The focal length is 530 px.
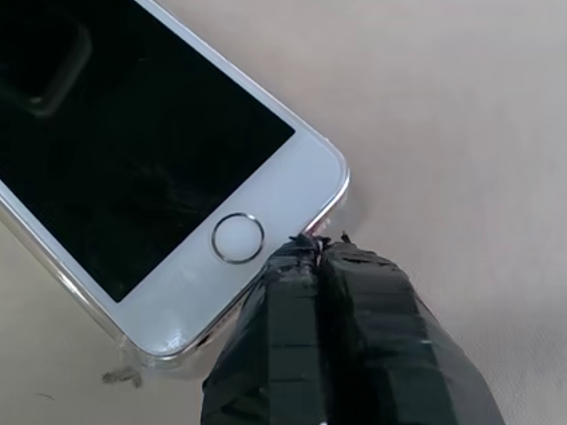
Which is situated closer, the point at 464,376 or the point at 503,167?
the point at 464,376

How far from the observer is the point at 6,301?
0.11 meters

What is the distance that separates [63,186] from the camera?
0.11 m

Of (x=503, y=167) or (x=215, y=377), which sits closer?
(x=215, y=377)

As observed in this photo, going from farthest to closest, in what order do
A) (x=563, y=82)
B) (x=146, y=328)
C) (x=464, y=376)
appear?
1. (x=563, y=82)
2. (x=146, y=328)
3. (x=464, y=376)

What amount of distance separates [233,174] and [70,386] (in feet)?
0.18

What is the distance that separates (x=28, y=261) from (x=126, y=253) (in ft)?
0.08

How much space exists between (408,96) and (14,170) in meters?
0.09

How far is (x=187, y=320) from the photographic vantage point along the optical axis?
0.10 meters

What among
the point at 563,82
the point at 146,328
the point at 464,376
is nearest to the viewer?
the point at 464,376

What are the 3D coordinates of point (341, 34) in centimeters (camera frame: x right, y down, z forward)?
(1.4, -4.4, 13.1)

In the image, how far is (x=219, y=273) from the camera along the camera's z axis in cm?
10.4

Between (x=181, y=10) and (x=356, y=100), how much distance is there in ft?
0.16

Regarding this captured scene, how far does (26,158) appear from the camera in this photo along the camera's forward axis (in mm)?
111

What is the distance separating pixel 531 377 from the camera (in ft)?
0.34

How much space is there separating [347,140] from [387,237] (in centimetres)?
2.4

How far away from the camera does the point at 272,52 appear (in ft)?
0.42

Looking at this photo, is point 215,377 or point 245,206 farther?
point 245,206

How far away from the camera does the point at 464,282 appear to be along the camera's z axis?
110mm

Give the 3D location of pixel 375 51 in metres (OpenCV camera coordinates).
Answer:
(0.022, -0.039, 0.129)

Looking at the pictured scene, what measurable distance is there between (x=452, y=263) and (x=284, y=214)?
0.04 meters

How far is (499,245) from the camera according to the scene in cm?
11.3

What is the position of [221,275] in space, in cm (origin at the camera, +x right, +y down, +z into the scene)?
(-1.2, 1.3, 10.4)
